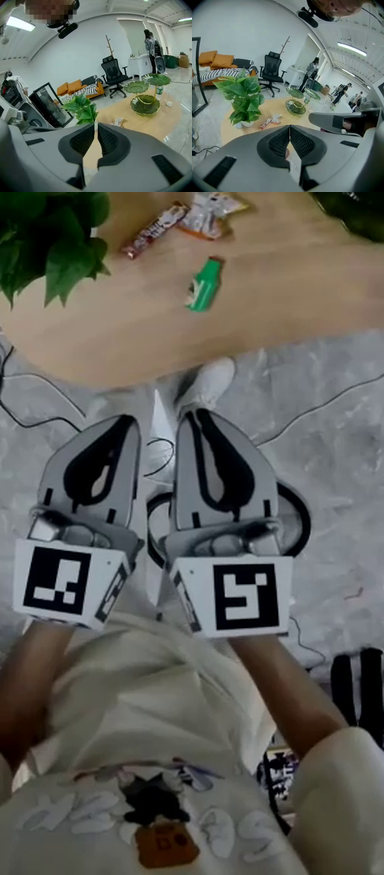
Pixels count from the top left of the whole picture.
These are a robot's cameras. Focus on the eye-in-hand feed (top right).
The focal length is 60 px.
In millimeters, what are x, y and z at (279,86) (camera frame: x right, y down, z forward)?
(-306, -349, 2124)

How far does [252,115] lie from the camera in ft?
0.713

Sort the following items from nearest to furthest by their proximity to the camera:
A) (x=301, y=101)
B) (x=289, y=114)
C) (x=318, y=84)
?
(x=289, y=114) → (x=301, y=101) → (x=318, y=84)

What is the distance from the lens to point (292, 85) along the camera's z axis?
8.680 ft

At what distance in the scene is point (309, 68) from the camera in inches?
76.73

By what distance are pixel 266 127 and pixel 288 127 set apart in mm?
335

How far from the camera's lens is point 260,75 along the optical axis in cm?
130.4

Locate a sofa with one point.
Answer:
(220, 73)

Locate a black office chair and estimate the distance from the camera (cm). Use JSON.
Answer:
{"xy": [272, 73], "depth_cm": 162.5}

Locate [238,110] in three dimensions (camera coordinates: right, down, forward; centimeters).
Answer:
(-22.8, 6.6, 21.1)

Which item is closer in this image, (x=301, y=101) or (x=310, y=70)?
(x=301, y=101)

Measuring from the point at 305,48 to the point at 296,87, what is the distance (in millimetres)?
1921

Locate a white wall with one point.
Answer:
(245, 33)

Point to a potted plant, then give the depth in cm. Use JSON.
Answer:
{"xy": [243, 95], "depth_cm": 20.4}

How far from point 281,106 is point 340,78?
567.2 centimetres

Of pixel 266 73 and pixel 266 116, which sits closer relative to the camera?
pixel 266 116

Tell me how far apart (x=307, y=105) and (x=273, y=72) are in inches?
54.59

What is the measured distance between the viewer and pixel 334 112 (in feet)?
6.973

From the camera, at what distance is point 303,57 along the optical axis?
2.322 m

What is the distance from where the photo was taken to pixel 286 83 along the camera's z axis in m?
2.668

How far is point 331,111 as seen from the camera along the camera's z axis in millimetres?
2081
